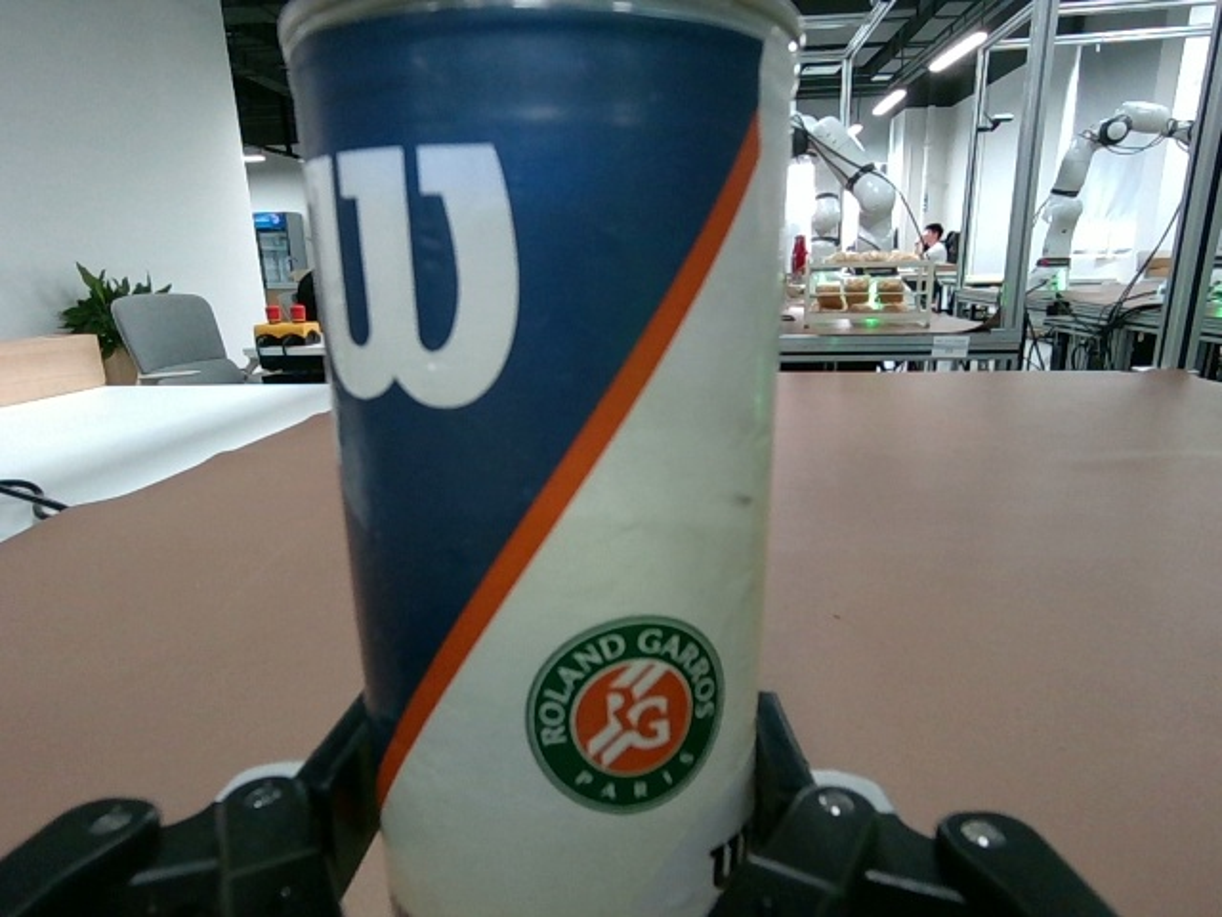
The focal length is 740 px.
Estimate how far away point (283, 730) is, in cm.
29.3
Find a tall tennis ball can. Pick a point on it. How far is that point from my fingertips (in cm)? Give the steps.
Where the fingertips would meet: at (570, 746), depth ≈ 16.4 cm
Tall tennis ball can: at (545, 182), depth ≈ 8.3 cm
Forward = object depth − fingertip depth = 8.3 − 16.4 = -8.1 cm
Right of the fingertips ≈ 0.2 cm
Down from the fingertips ≈ -9.4 cm
Straight-line distance = √(forward² + right² + down²) = √((-8.1)² + 0.2² + (-9.4)²) = 12.4 cm
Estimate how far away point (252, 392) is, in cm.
114.1
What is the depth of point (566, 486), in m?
0.093
